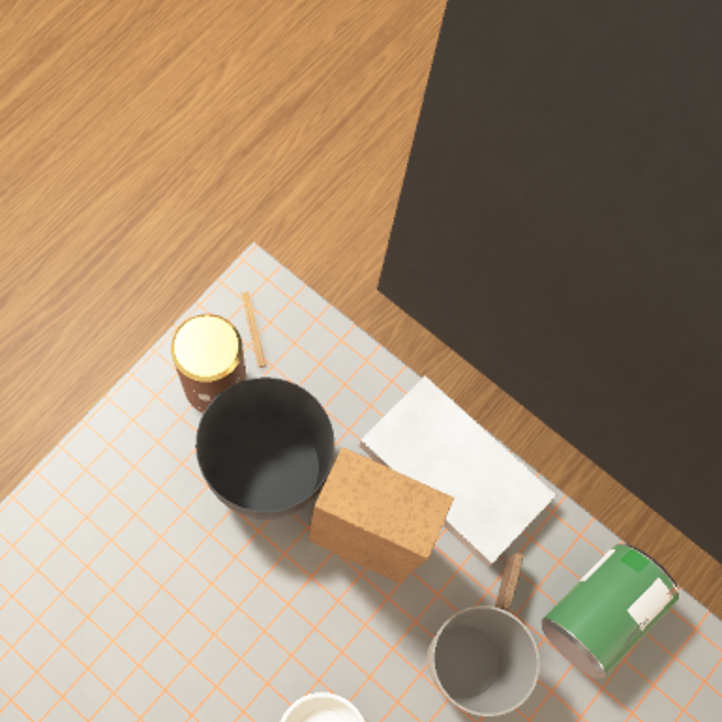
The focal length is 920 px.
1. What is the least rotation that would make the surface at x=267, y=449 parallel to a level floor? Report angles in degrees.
0
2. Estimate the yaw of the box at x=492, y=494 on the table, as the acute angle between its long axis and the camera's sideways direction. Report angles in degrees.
43
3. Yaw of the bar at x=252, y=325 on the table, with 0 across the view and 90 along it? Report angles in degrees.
76
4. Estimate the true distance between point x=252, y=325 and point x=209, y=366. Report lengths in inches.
5.9
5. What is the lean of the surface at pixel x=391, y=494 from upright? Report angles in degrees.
90
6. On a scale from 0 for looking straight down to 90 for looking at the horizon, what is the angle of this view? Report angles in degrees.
20
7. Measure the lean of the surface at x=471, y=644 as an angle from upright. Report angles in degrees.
90
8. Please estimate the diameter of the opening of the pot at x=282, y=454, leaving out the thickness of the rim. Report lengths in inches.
4.9
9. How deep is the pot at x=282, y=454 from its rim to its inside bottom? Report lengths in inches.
3.9
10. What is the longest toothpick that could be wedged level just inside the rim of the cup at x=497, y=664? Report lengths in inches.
3.5
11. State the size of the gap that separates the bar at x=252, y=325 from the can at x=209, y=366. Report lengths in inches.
0.6
